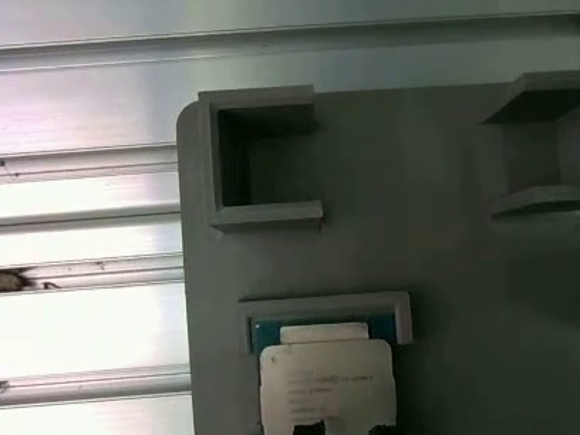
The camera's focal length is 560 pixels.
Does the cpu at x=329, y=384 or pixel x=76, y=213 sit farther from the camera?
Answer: pixel x=76, y=213
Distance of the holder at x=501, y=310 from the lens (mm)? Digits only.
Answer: 193
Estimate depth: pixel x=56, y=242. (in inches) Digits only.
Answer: 8.1
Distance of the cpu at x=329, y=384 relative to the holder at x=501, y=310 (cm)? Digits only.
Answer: 6.7
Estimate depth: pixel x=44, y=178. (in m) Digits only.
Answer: 0.208
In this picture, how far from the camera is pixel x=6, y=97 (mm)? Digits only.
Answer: 208
